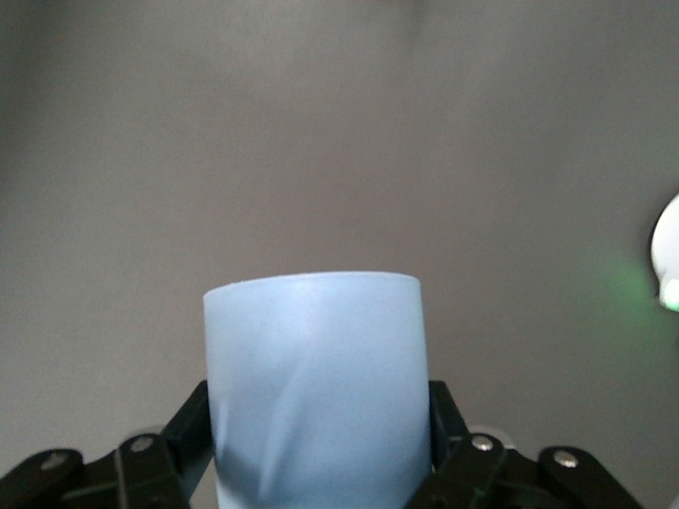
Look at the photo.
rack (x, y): not visible
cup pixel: (316, 387)
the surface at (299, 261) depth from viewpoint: 50.9 cm
